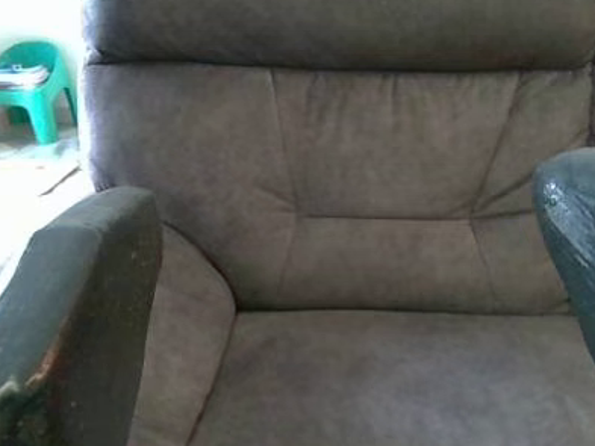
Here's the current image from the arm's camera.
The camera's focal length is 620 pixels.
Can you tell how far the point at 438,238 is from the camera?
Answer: 76.2 centimeters.
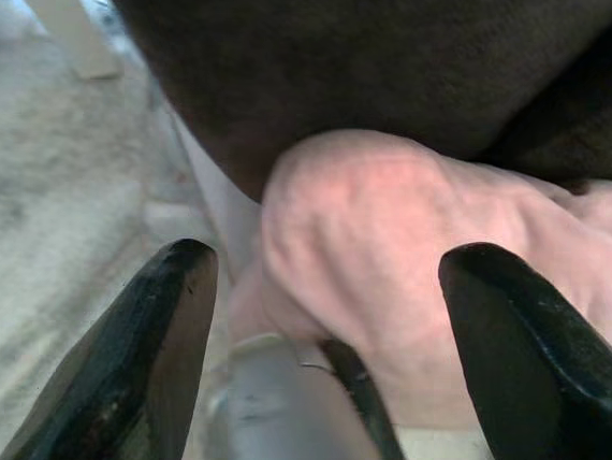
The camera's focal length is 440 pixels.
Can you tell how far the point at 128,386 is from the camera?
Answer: 5.5 centimeters.
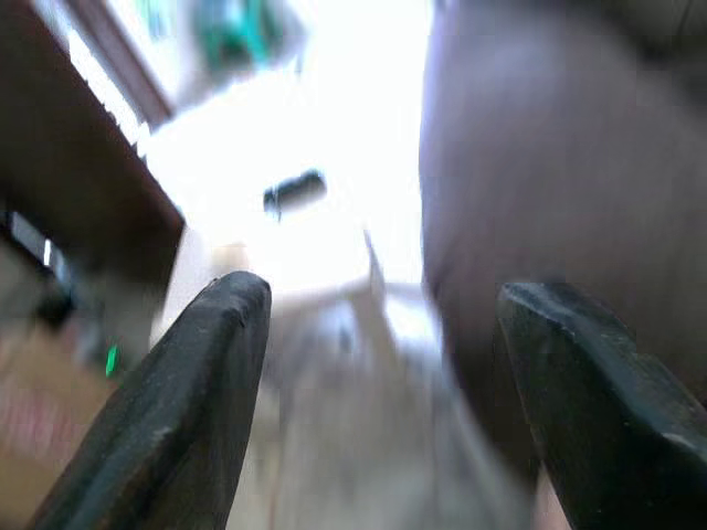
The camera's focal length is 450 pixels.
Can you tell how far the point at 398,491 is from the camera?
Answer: 79.1 centimeters.
